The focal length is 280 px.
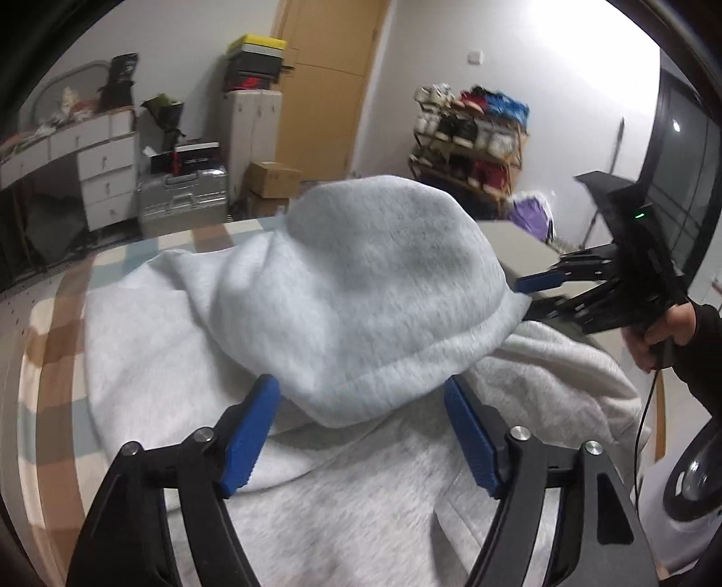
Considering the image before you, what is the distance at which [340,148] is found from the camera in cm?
209.2

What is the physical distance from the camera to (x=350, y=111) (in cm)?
189.5

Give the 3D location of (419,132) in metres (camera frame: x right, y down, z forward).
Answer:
(0.345, -1.029, 1.367)

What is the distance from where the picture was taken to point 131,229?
109.6 centimetres

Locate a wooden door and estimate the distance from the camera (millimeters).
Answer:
(328, 82), 1607 millimeters

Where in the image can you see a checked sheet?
(54, 315)

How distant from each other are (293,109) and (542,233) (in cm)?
184.0

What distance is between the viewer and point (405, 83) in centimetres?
158.9

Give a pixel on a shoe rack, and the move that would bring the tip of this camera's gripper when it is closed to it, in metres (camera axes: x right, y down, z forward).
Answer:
(469, 140), offset (0.571, -0.920, 1.057)

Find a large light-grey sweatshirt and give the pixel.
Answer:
[361,280]

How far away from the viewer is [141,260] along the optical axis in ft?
1.166

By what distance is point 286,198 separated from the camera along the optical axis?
1316mm

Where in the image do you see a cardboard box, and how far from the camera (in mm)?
(270, 181), 1190 mm

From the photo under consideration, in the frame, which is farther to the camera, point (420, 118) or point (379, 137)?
point (379, 137)

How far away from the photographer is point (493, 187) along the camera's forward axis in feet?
4.036

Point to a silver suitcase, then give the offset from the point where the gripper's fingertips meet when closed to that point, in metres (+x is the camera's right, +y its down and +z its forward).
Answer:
(185, 198), offset (-0.826, -0.555, 0.918)

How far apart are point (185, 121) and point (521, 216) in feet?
6.764

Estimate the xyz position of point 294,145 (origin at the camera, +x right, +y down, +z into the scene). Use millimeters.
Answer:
(-510, -1258, 1842)

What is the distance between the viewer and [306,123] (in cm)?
177.1

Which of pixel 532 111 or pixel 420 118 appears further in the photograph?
pixel 420 118

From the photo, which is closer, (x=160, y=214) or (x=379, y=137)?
(x=160, y=214)

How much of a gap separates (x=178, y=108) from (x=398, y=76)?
5.288ft

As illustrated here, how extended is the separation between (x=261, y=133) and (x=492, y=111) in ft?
3.988
